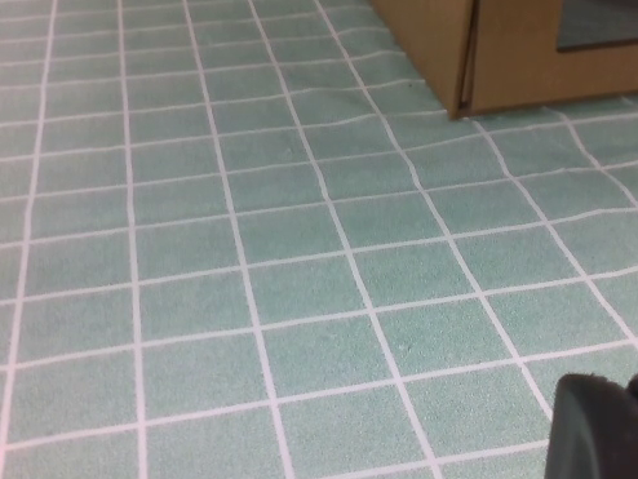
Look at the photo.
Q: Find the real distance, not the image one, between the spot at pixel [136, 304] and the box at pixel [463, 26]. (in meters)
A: I get 0.223 meters.
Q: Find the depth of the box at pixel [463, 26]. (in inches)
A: Roughly 16.3 inches.
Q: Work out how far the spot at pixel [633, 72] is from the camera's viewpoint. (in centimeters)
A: 45.0 centimeters, roughly.
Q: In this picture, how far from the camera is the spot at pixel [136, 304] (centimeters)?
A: The camera is 32.7 centimeters from the spot at pixel [136, 304].
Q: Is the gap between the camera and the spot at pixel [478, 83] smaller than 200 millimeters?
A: No.
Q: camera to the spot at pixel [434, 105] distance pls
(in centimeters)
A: 46.3 centimeters.
